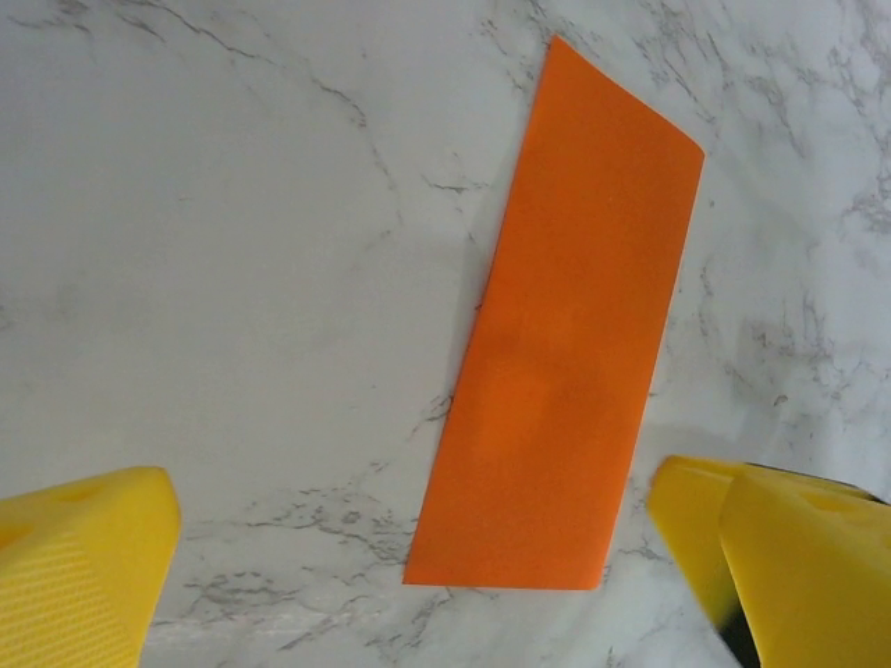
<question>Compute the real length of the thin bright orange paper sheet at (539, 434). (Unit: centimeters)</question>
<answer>Approx. 19.7 cm.</answer>
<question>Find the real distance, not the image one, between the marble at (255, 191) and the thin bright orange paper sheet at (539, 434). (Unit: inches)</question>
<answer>Approx. 5.1 in.</answer>
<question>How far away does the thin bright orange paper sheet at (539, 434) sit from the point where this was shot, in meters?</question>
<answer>Approx. 0.205 m.</answer>
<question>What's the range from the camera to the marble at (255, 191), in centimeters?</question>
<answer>Approx. 14.2 cm.</answer>
